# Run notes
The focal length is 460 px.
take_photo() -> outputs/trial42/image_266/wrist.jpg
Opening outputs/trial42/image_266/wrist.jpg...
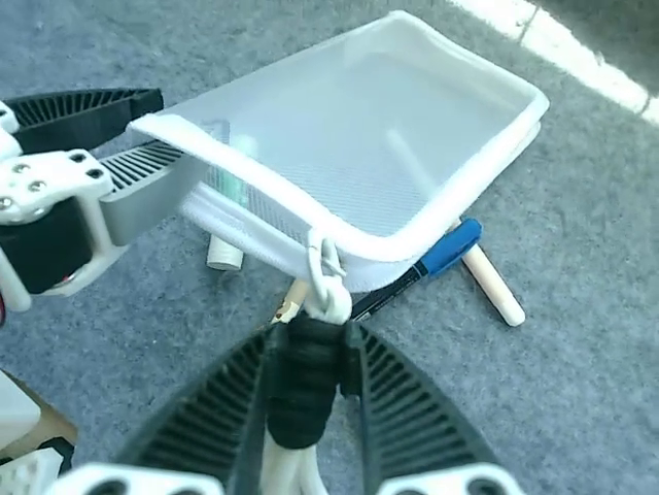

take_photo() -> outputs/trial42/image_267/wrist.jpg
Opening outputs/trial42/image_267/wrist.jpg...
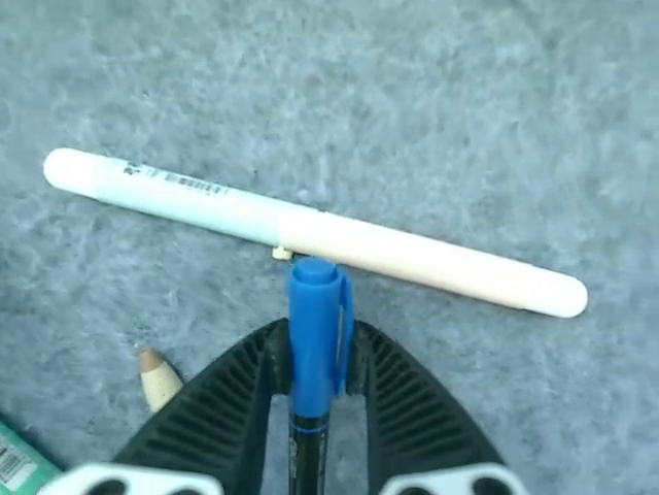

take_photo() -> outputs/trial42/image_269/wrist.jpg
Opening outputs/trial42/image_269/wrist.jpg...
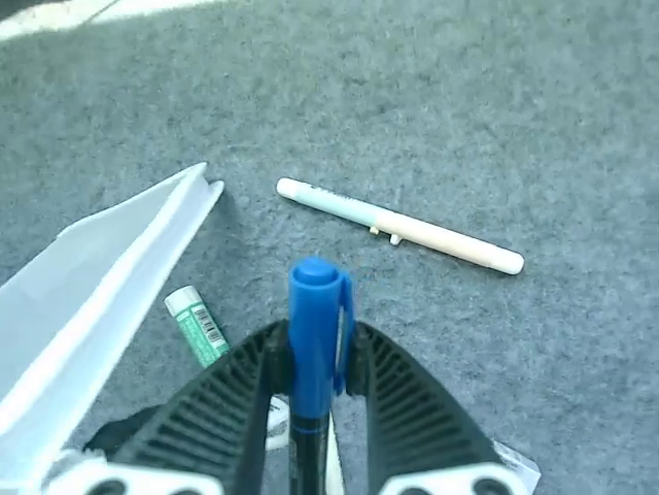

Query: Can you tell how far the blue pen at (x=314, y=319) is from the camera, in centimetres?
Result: 11.3 cm.
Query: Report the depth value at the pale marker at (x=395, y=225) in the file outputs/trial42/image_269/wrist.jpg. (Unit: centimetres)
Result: 25.1 cm.
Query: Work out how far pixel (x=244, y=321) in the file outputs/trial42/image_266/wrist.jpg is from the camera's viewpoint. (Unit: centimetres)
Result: 27.0 cm.
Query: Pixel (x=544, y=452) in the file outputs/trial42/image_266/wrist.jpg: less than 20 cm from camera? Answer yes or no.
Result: No.
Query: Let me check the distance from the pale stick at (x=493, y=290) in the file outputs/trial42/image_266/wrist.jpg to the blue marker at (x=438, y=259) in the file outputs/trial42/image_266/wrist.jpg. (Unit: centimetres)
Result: 3.8 cm.
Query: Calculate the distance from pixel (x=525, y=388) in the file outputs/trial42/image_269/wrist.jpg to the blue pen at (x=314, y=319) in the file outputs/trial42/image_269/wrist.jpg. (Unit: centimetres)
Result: 16.9 cm.
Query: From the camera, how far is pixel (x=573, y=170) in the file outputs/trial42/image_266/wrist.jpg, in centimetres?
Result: 29.8 cm.
